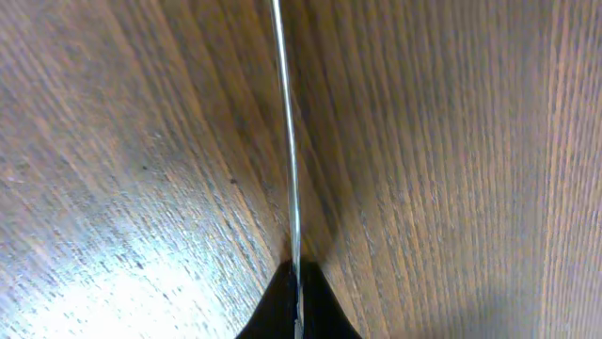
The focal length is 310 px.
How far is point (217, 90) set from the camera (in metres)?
0.074

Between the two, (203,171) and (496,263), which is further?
(496,263)

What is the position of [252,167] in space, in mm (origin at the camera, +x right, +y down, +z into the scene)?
(-13, -1, 83)

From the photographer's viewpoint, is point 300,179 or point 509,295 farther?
point 509,295

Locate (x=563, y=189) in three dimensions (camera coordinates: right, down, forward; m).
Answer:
(0.097, 0.007, 0.112)

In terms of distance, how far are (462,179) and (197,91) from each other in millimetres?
85

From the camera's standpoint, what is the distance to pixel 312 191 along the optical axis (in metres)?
0.089

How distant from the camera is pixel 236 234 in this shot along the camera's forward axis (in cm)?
8.9

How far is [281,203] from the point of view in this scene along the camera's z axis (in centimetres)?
8.8

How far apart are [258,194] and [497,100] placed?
0.251ft

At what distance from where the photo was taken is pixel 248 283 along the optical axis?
0.095 m

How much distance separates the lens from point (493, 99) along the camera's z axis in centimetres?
9.1

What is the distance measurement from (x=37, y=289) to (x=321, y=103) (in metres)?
0.091

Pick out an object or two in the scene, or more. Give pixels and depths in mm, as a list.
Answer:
- thin silver utensil (288, 122): 80 mm

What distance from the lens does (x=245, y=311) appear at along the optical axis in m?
0.099

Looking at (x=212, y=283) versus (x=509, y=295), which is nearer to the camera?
(x=212, y=283)

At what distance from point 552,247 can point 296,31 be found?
131 millimetres

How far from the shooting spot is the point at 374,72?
0.262 ft
